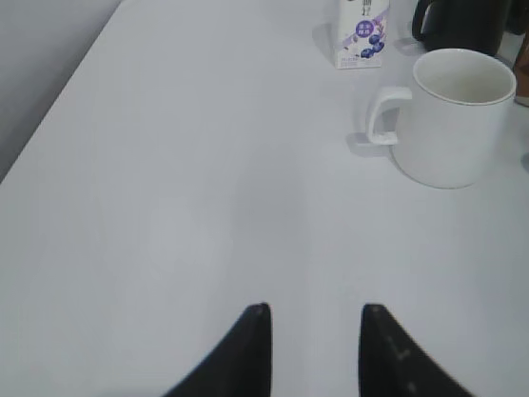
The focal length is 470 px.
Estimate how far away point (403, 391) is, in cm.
7.8
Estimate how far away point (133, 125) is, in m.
0.457
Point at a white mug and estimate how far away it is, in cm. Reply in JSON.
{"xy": [451, 119], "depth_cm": 36.2}
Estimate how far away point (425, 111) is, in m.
0.370
